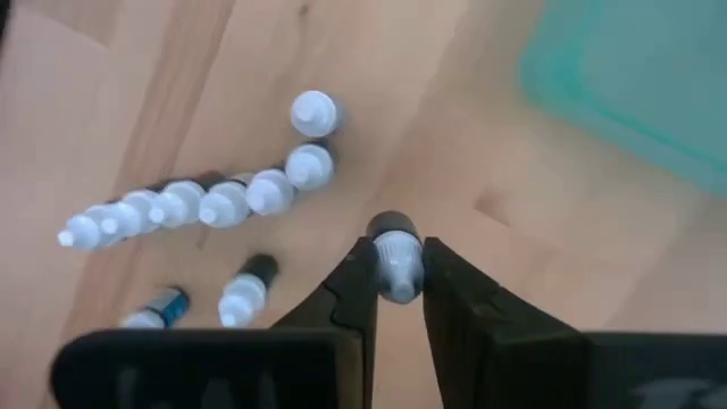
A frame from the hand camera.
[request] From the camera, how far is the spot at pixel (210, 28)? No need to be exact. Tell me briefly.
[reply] 16 cm, roughly.
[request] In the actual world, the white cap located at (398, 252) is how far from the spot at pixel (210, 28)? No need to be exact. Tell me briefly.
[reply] It comes to 14 cm.
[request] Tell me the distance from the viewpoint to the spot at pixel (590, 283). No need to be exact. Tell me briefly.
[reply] Estimated at 19 cm.
